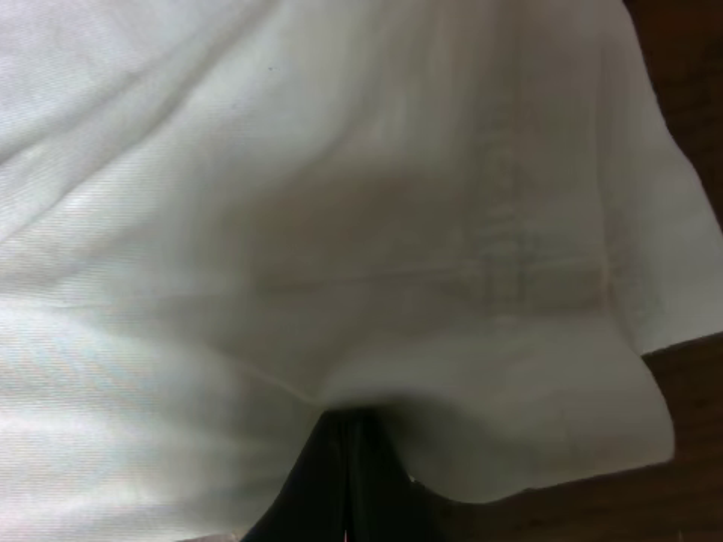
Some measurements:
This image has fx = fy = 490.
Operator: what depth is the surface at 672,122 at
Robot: Roughly 91mm from the viewpoint.
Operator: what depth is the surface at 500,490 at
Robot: Roughly 98mm from the viewpoint.
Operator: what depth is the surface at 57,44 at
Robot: Roughly 97mm from the viewpoint.
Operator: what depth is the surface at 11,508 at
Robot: Roughly 104mm from the viewpoint.
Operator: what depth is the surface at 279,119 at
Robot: Roughly 95mm from the viewpoint.
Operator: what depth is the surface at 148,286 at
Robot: Roughly 100mm from the viewpoint.
